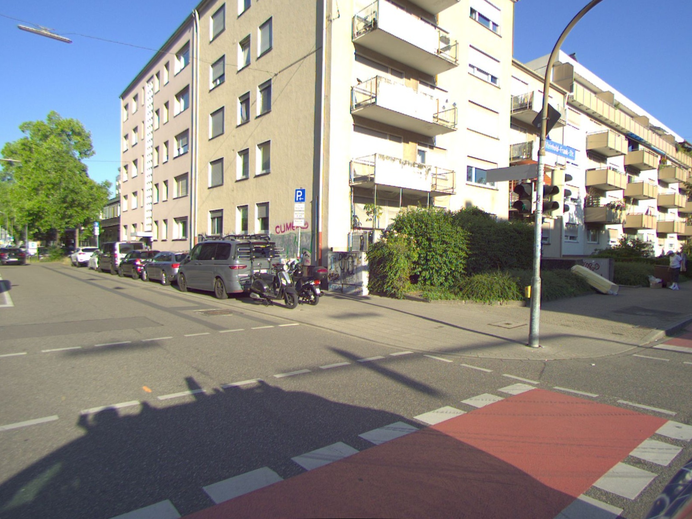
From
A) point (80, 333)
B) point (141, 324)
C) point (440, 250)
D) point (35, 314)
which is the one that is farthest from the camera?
point (440, 250)

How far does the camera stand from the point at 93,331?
7990 mm

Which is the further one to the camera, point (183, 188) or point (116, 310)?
point (183, 188)

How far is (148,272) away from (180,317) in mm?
12022

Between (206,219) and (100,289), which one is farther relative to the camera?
(206,219)

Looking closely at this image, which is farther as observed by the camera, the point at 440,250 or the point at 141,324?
the point at 440,250

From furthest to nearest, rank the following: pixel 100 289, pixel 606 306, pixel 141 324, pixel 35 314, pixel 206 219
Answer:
pixel 206 219 > pixel 100 289 > pixel 606 306 > pixel 35 314 > pixel 141 324

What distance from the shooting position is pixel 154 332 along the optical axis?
797 cm

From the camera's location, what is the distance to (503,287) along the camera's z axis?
41.1ft

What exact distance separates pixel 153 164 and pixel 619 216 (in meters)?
36.2

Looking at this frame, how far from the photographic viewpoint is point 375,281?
14318 millimetres

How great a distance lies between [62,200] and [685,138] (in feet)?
212

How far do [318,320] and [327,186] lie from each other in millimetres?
7940

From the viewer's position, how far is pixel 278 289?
11778 millimetres

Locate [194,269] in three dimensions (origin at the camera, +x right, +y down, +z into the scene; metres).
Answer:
(-5.38, 0.35, 15.28)

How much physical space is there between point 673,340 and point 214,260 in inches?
484

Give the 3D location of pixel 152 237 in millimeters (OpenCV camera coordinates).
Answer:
(-15061, -1649, 33609)

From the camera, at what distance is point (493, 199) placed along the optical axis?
77.2ft

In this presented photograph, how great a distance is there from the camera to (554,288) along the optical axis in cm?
1351

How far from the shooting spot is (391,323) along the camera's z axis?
9198 mm

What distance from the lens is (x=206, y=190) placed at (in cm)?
2544

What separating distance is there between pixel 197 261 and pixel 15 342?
8.28 m

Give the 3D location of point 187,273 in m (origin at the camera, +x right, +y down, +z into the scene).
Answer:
(-5.85, 0.48, 15.86)
